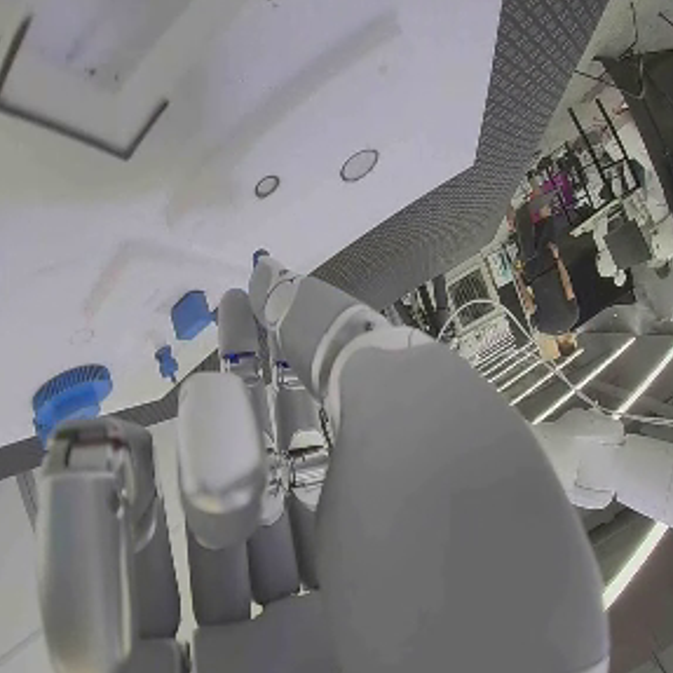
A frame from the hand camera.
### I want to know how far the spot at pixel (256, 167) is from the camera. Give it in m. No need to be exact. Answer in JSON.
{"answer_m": 0.13}

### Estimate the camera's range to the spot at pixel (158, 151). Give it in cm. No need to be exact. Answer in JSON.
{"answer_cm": 9}

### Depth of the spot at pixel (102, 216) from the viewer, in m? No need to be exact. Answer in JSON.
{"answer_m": 0.10}

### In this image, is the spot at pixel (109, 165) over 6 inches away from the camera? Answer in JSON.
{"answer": false}

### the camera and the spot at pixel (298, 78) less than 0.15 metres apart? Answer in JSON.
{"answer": true}

